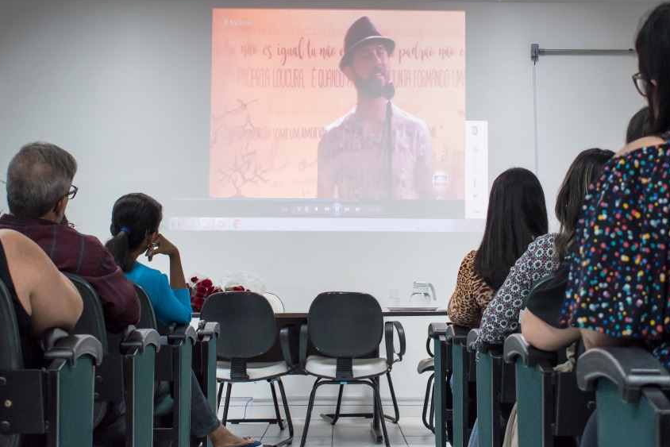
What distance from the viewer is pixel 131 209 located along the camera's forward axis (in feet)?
8.28

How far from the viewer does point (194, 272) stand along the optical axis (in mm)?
4825

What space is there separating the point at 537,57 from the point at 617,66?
57 centimetres

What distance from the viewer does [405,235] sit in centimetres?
487

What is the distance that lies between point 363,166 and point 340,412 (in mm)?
1650

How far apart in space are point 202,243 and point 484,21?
8.14 feet

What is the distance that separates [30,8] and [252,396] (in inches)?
123

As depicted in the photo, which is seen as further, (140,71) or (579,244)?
(140,71)

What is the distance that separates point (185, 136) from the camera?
4.90m

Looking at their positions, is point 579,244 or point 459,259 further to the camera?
point 459,259

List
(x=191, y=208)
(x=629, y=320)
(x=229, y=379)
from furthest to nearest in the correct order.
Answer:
(x=191, y=208) > (x=229, y=379) > (x=629, y=320)

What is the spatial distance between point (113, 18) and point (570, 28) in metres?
3.19

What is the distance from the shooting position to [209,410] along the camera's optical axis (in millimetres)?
2603

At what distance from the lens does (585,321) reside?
1.01 metres

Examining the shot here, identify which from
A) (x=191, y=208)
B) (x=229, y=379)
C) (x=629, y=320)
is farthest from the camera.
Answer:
(x=191, y=208)

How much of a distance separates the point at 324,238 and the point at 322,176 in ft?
1.39

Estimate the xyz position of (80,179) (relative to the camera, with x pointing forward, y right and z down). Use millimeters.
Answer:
(4898, -1762, -308)

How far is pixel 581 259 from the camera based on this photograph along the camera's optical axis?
1.04 metres

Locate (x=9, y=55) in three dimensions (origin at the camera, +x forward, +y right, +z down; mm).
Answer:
(4963, -2286, -1183)

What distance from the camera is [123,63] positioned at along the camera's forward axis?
4.96 metres

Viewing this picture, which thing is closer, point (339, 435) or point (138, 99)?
point (339, 435)

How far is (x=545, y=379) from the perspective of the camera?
1429 mm

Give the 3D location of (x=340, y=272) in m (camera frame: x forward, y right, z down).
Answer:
(4.85, 0.03, 0.33)
